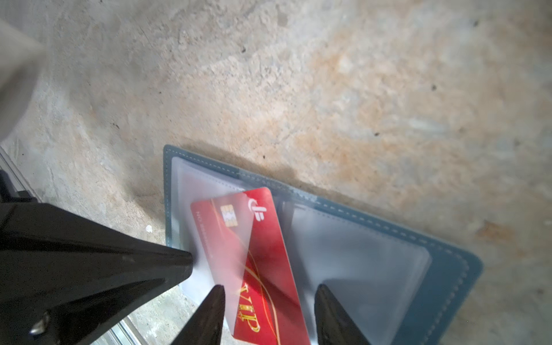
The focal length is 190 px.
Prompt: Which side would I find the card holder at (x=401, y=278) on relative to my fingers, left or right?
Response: right

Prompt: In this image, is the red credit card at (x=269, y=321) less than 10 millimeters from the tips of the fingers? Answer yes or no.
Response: No.

